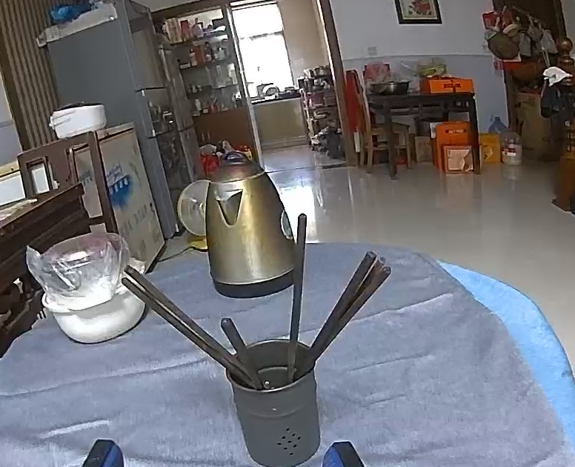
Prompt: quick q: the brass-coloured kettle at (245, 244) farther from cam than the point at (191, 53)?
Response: No.

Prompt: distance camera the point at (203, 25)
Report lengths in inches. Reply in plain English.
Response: In camera coordinates, the point at (203, 25) has a depth of 175.0 inches.

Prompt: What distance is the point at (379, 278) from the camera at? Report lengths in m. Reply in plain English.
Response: Relative to the camera, the point at (379, 278) sits at a depth of 0.312 meters.

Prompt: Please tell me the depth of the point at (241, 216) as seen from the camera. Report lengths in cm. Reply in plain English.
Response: The point at (241, 216) is at a depth of 71.6 centimeters.

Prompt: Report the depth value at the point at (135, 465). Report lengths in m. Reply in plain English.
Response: The point at (135, 465) is at a depth of 0.399 meters.

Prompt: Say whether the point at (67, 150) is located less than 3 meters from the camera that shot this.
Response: Yes.

